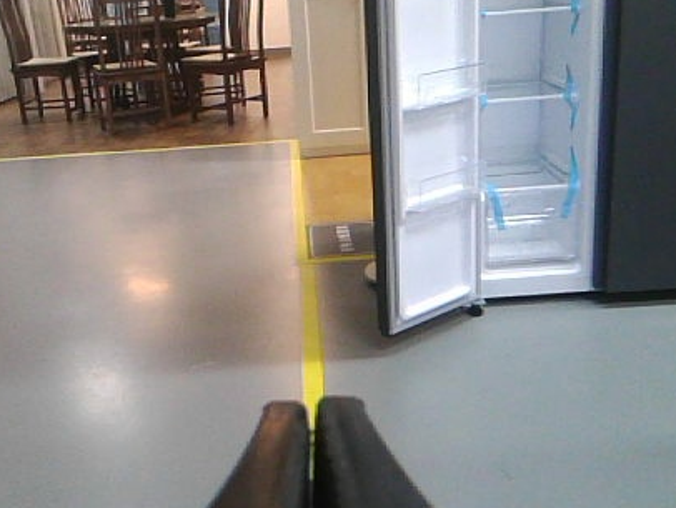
1. Can you measure the surface at x=358, y=365 to the surface at x=608, y=450?
About 68cm apart.
2. Can you measure the surface at x=478, y=387 to the surface at x=648, y=288?
About 75cm apart.
3. Can you measure the surface at x=610, y=190 to the surface at x=510, y=480?
About 104cm apart.
4. Are the camera and the surface at x=608, y=450 separated by more than 93cm?
Yes
5. Determine whether the surface at x=510, y=480 is located at a distance greater than 100cm from the camera.
Yes
6. Compare the surface at x=478, y=387 with the surface at x=610, y=190: which one is closer to the camera?
The surface at x=478, y=387 is the nearer one.
7. Depth to the surface at x=358, y=365, please.
220cm from the camera.
8. Distance of the surface at x=648, y=288 from the lens?
Depth: 248cm.
